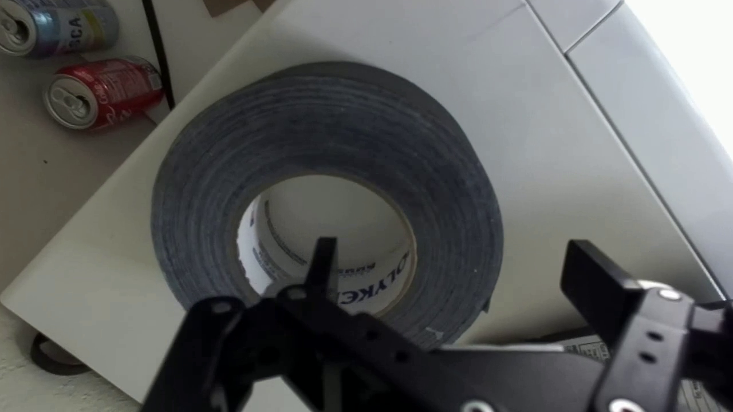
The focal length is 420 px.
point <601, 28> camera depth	7 inches
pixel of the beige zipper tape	not in this picture
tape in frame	true
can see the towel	false
